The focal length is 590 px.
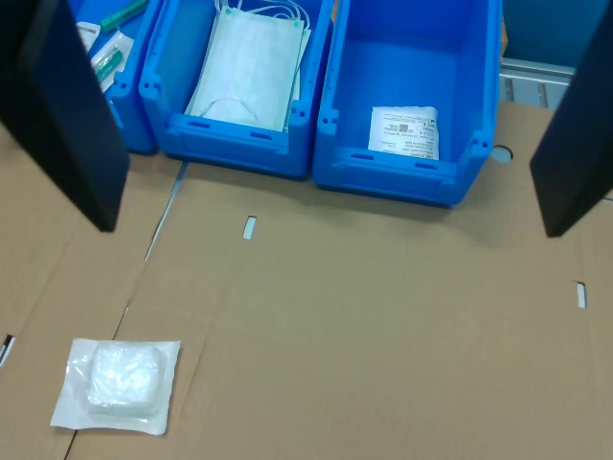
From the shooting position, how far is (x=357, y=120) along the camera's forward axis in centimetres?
63.7

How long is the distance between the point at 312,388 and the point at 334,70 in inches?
10.85

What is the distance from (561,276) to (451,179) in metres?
0.140

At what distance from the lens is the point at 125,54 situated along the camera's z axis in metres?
0.666

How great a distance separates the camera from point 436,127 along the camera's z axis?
609 mm

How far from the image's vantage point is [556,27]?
0.821m

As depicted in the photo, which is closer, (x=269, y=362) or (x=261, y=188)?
(x=269, y=362)

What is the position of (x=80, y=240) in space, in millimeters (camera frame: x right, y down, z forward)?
(-209, 10, 546)

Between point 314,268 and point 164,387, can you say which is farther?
point 314,268

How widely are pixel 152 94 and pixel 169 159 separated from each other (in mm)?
106

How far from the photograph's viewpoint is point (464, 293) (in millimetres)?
542

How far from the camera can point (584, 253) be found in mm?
577

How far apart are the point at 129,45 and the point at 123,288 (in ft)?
0.994

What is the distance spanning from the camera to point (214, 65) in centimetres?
64.3

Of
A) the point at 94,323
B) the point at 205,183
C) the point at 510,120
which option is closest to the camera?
the point at 94,323

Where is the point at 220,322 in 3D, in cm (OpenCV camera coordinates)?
(-7.6, 8.1, 50.9)

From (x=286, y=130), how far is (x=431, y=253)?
19.4cm

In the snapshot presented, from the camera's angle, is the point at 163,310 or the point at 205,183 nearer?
the point at 163,310

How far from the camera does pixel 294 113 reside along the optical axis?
51.0cm

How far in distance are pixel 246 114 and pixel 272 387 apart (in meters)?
0.282

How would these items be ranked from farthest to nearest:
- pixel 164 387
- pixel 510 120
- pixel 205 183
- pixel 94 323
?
pixel 510 120 > pixel 205 183 > pixel 94 323 > pixel 164 387

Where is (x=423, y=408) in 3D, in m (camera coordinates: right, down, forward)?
(0.092, 0.145, 0.478)

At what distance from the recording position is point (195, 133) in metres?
0.555
